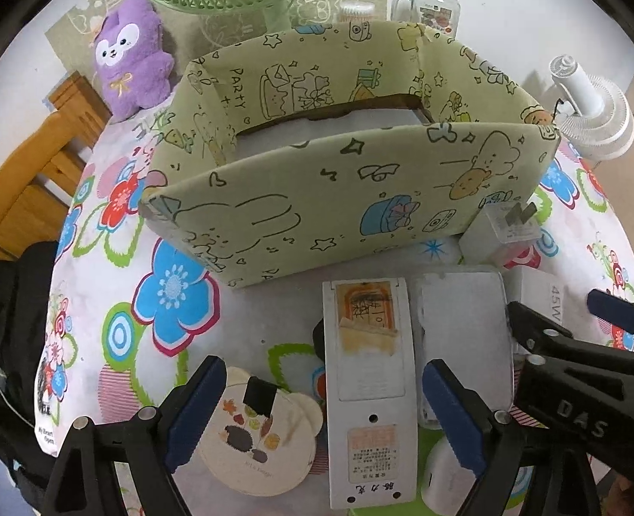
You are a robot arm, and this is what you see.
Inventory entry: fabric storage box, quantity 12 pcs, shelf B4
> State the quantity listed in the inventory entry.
12 pcs
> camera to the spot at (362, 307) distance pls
13 cm
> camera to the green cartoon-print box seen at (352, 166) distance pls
9 cm
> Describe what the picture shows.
Dark gripper jaws reach over a floral tablecloth holding a cartoon-print fabric box, several white items, a cream coaster and a purple plush toy.
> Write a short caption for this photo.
Gripper above a cluttered floral table
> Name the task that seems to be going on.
Sorting small items on a table
